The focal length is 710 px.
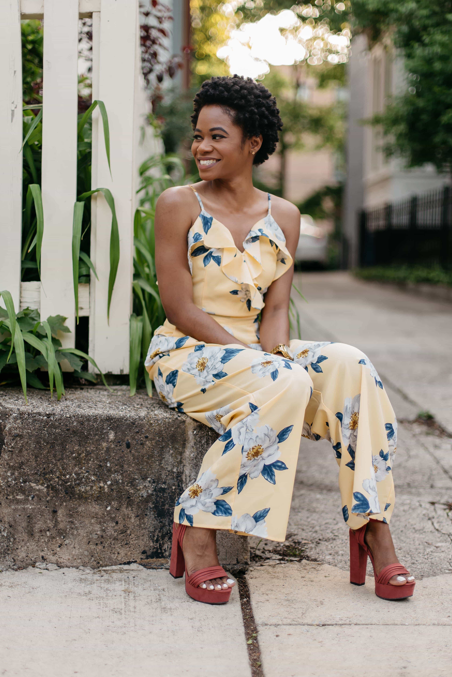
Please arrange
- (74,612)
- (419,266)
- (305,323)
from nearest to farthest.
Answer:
(74,612)
(305,323)
(419,266)

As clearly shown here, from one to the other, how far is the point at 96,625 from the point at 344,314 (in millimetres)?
7136

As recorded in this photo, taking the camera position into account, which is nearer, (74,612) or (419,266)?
(74,612)

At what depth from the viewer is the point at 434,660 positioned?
177 centimetres

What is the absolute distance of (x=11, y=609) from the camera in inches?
78.3

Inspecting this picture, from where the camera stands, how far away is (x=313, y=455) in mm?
3630

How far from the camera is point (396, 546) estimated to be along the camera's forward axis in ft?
8.18

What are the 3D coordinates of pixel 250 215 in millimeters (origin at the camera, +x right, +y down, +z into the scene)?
(86, -431, 2490)

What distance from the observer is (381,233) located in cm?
1608

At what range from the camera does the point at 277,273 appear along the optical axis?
2530 mm

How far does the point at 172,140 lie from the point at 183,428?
25.9 feet

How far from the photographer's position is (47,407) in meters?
2.29

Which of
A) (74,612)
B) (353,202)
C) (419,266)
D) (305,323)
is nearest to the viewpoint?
(74,612)

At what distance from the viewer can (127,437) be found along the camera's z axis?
2248mm

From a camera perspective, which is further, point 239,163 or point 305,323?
point 305,323

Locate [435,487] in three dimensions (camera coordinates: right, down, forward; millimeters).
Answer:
(915, 653, 3110)

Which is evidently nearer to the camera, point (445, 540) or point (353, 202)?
point (445, 540)

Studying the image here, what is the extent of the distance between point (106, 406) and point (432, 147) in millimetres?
10167

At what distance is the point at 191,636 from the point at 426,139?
417 inches

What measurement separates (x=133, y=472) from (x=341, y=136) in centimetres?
3196

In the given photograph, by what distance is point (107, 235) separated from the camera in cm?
258

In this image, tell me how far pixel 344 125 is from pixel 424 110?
22.6 m

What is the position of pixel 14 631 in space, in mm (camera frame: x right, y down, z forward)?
(-557, 771, 1866)
